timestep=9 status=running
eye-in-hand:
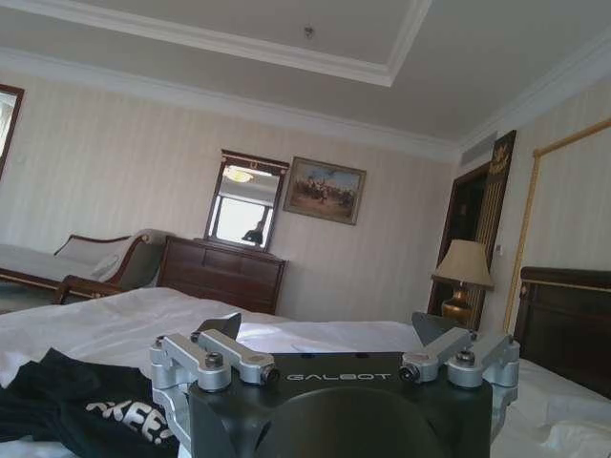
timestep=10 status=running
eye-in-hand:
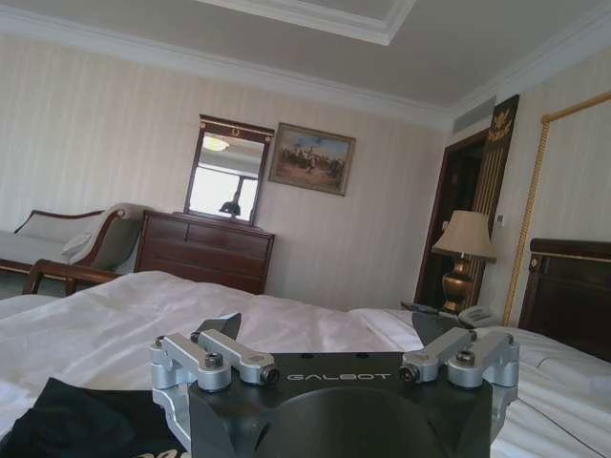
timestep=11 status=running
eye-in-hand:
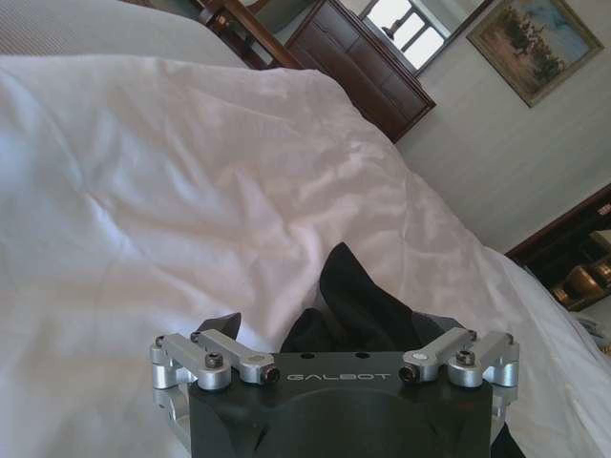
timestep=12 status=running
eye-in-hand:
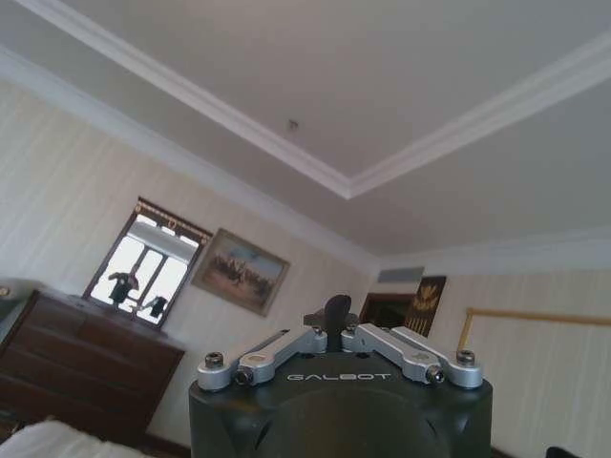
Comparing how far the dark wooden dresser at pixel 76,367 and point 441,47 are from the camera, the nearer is point 441,47.
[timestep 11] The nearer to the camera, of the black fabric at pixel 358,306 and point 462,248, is the black fabric at pixel 358,306.
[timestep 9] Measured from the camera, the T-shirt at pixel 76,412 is 2 feet away.
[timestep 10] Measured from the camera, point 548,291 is 6 feet away.
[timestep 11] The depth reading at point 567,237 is 10 feet.
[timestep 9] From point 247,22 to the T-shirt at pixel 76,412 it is 9 feet.
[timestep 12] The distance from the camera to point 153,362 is 9 feet.
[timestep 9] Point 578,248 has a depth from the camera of 6 feet.
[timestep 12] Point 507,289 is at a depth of 8 feet.
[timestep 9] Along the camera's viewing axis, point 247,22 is 9 feet out.
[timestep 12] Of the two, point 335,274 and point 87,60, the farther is point 335,274.
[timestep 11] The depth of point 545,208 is 11 feet.
